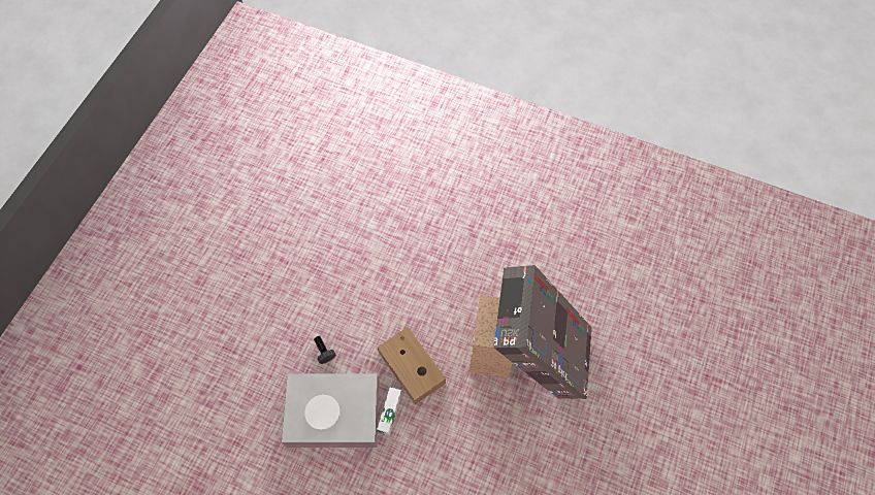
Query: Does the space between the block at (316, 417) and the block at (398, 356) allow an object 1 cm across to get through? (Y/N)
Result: Y
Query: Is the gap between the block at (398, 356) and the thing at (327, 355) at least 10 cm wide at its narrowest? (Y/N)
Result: N
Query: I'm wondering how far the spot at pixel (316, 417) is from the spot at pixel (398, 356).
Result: 13 cm
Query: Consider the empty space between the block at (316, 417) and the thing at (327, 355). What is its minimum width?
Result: 2 cm
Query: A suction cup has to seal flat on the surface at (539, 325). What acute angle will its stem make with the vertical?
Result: 61°
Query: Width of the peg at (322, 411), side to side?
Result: 4 cm
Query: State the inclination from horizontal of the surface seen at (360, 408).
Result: 0°
